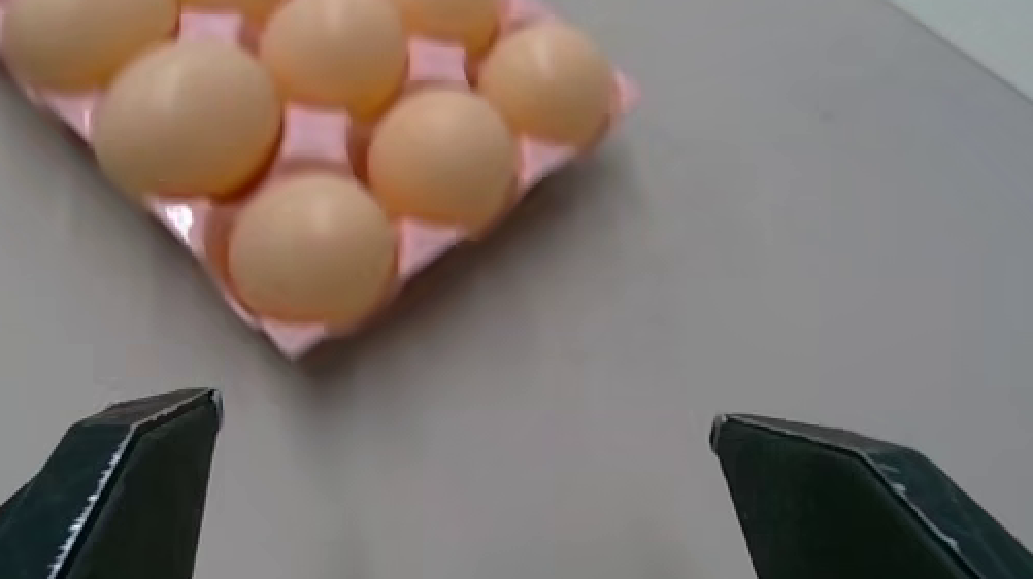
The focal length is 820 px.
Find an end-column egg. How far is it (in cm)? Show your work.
Pixel: (557, 58)
Endpoints: (506, 39), (599, 132)
Apparent span = sqrt((599 - 506)^2 + (132 - 39)^2) = 132 px
Real span ≈ 3.8 cm
Distance = focal length * real span / apparent span = 820 * 3.8 / 132 = 23.6 cm
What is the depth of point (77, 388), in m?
0.206
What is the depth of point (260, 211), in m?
0.194
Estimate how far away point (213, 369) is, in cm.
21.1
